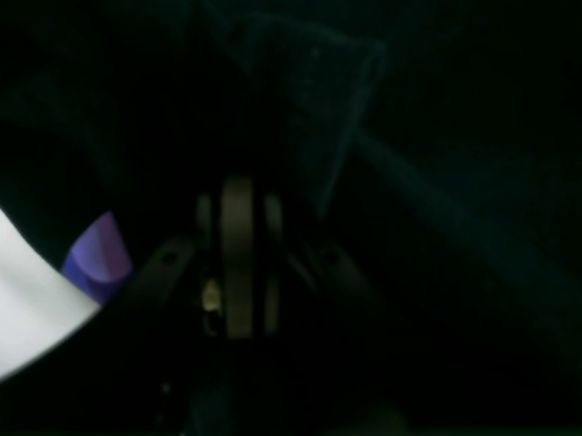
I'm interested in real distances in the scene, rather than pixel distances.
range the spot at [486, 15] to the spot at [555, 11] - 0.6 in
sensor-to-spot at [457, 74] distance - 4.5 in
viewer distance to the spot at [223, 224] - 3.8 in
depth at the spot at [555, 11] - 4.0 in
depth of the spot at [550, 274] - 4.3 in
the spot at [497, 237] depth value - 4.4 in
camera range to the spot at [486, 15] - 4.3 in
